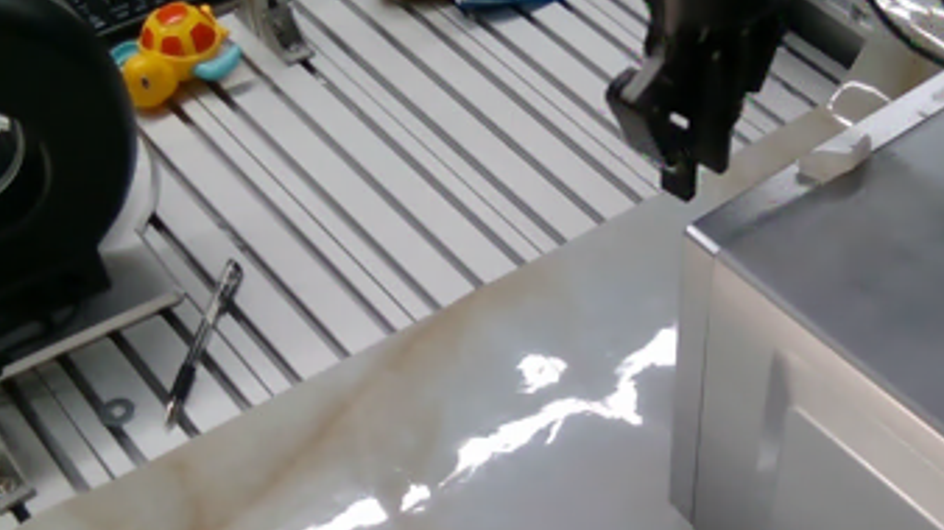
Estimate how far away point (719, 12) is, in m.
0.625
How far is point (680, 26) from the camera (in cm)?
63.7
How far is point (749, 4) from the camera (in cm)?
62.6
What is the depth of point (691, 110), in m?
0.683
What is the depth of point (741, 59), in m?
0.687
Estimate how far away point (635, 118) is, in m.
0.665
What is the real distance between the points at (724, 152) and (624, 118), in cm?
9.1
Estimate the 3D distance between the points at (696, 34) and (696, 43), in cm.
0.5
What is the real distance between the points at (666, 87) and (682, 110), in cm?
1.7
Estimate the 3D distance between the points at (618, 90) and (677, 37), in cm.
3.9
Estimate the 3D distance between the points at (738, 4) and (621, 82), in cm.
6.9
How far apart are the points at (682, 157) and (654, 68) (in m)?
0.074
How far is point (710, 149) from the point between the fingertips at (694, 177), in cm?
1.9
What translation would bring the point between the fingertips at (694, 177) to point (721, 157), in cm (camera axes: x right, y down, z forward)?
1.6, -1.1, -0.3
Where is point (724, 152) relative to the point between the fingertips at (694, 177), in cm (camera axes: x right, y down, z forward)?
1.8, -1.3, -0.7
